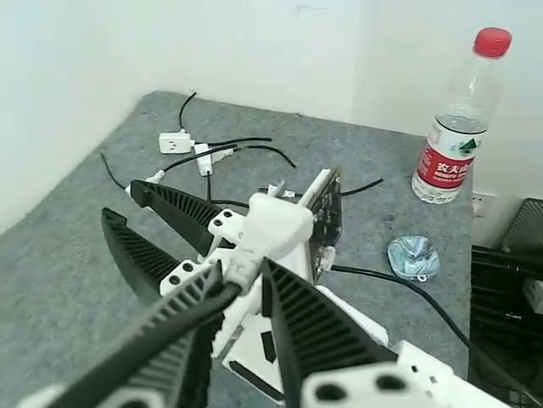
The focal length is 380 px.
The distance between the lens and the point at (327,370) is 8 centimeters.
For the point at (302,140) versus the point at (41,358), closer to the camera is the point at (41,358).
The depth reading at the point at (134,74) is 76 centimeters.
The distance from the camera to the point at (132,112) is 72 centimeters.
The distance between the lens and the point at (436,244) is 51 centimeters.
